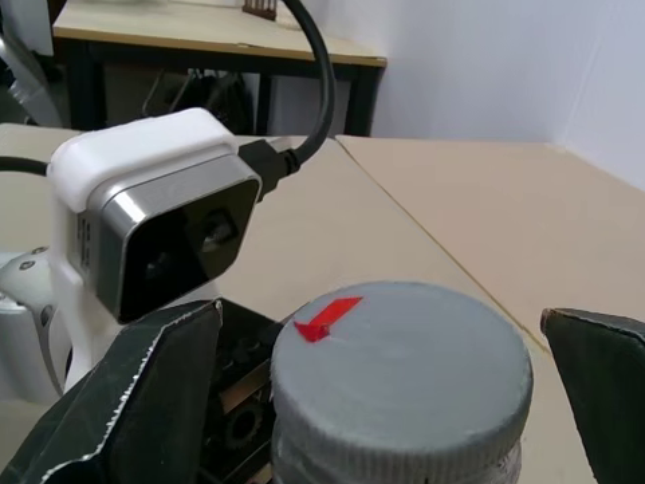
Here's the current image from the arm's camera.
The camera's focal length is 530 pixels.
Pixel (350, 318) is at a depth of 88 mm.
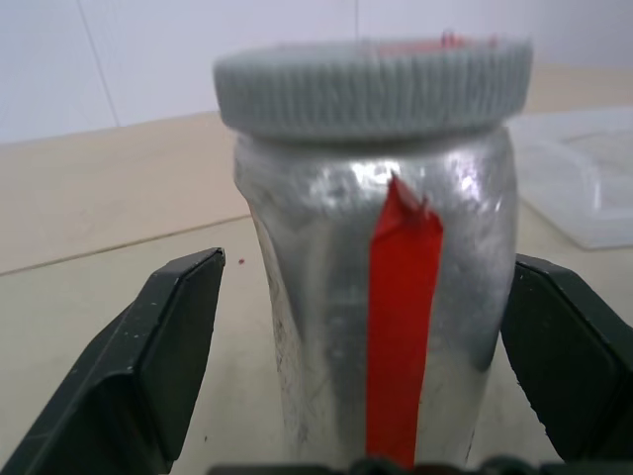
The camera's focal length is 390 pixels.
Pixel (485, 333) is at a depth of 73 mm.
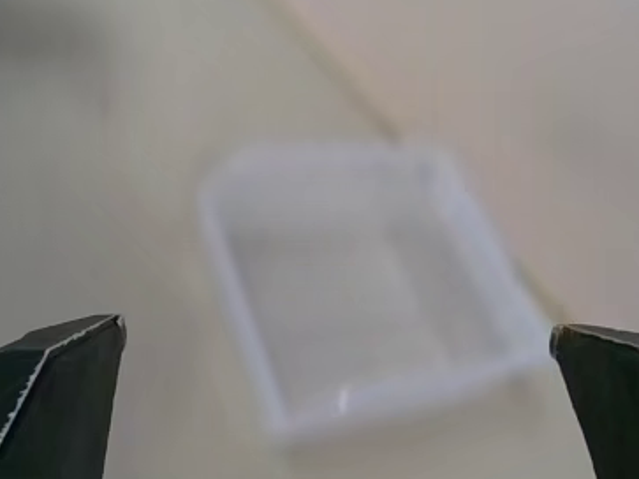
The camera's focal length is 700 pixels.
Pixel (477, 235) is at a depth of 305 mm.
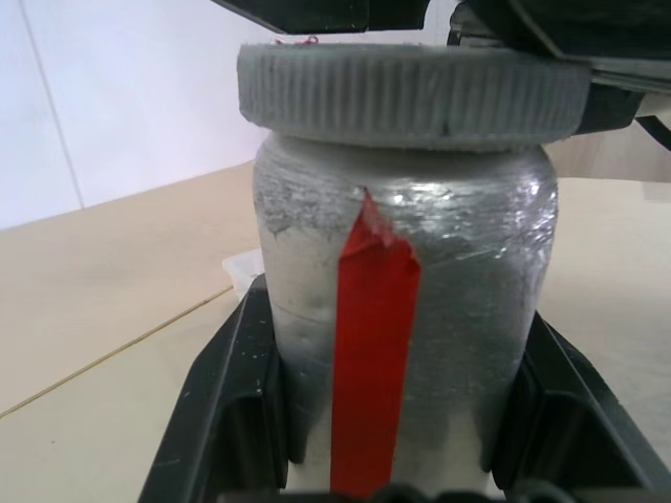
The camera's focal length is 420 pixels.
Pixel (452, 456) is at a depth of 65 mm.
